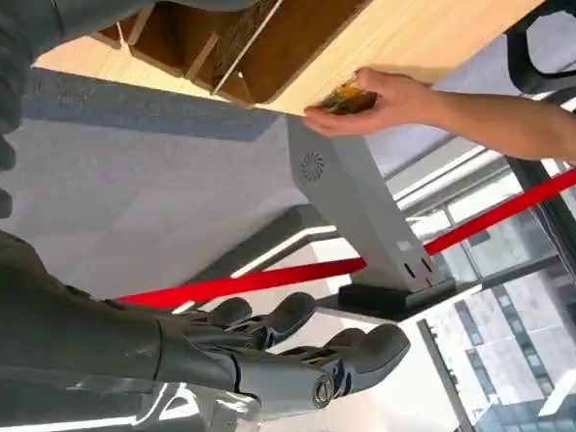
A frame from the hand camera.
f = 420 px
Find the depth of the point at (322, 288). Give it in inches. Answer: 131.4 in.
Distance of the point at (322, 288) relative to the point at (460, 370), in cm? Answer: 167.1 cm.
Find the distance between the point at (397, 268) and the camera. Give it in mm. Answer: 1147 mm.
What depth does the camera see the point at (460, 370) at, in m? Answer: 3.864 m.
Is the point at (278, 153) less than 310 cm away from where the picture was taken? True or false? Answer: True.
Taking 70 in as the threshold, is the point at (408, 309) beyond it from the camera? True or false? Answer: False.
